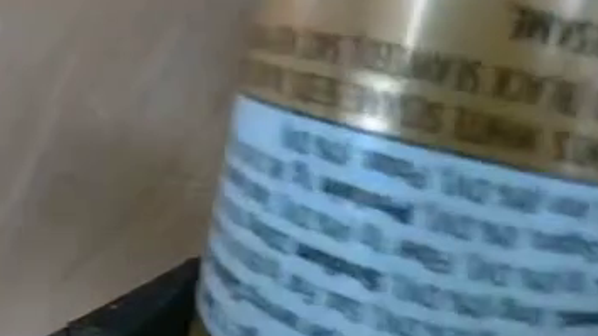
Distance of pixel column 92, row 206 from camera < 2 inches? True or false? -> false
Distance of pixel column 132, row 146 from camera < 7 inches? True or false? -> true
Distance of pixel column 85, row 269 from camera < 2 inches? True or false? -> false
Distance of pixel column 492, row 19 from camera < 0.9 inches? True or false? -> false
Distance of pixel column 218, row 308 from camera < 7 inches? True or false? -> true
Distance of pixel column 39, row 286 from camera < 3 inches? True or false? -> false
How far would I have to move to get from pixel column 218, row 308 to pixel column 132, row 146 in a straight line? -> roughly 1.7 inches
How far does the camera sit from pixel column 108, row 100? -> roughly 3.9 inches
